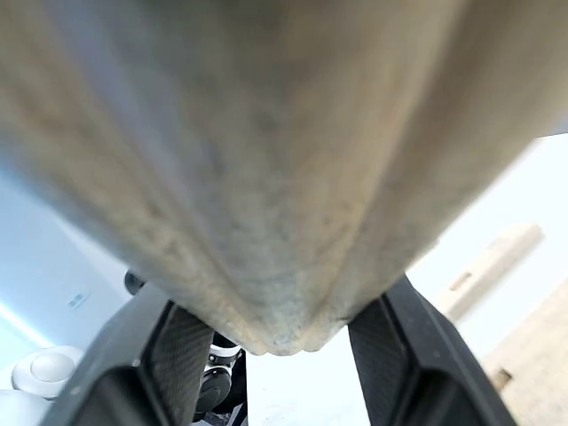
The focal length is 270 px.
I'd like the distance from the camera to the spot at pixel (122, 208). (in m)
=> 0.048
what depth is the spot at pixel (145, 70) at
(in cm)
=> 3.5
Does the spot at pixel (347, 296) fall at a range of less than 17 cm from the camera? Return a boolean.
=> true
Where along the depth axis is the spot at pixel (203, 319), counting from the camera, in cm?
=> 7.3
